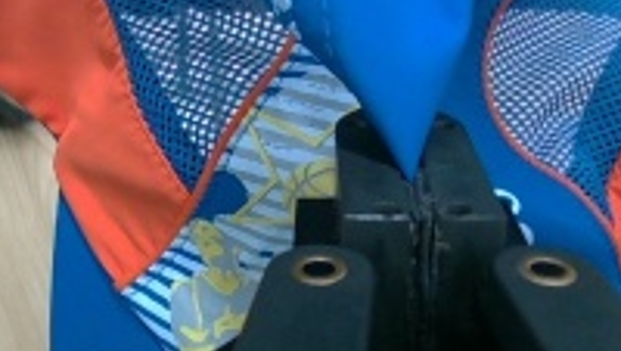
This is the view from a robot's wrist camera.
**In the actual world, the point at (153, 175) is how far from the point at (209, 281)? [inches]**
Around 0.9 inches.

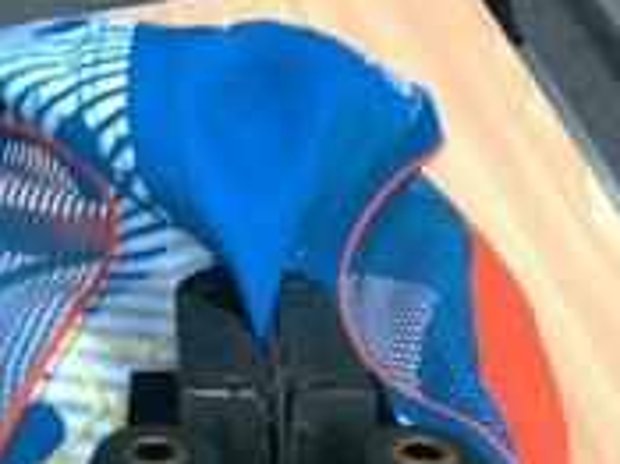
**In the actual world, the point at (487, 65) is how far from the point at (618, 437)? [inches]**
Around 10.0 inches.

